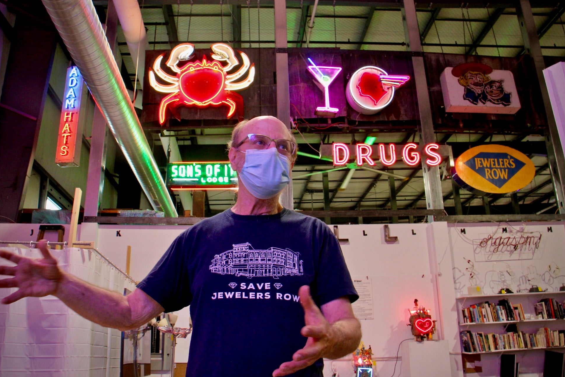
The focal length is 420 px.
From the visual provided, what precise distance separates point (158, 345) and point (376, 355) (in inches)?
117

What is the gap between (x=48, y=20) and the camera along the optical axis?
7277 mm

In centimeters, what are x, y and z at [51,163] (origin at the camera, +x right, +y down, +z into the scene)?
(-447, -48, 809)

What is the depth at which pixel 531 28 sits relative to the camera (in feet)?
27.7

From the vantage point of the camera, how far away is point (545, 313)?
6237 millimetres

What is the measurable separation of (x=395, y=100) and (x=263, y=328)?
7.57 metres

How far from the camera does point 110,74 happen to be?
503cm

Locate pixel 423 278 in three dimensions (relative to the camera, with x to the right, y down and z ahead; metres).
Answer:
(2.12, 1.35, 6.44)

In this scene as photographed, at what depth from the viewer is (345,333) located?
4.15ft

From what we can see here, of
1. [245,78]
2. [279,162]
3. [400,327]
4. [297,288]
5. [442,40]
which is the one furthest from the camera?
[442,40]

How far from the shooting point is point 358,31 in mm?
9300

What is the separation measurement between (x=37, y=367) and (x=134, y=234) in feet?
8.83

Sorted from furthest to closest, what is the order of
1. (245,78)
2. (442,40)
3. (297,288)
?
1. (442,40)
2. (245,78)
3. (297,288)

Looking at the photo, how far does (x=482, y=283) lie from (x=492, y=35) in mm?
5915

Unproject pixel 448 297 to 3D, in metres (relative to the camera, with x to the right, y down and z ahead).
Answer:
(2.42, 1.59, 6.23)

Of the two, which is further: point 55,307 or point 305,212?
point 305,212

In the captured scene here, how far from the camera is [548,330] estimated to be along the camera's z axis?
20.2 ft

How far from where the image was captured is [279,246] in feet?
4.76

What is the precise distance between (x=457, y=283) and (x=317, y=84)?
4.25 m

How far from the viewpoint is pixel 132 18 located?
745cm

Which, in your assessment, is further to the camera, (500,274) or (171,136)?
(171,136)

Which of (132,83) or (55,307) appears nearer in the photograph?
(55,307)

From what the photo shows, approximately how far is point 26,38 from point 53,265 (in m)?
7.43
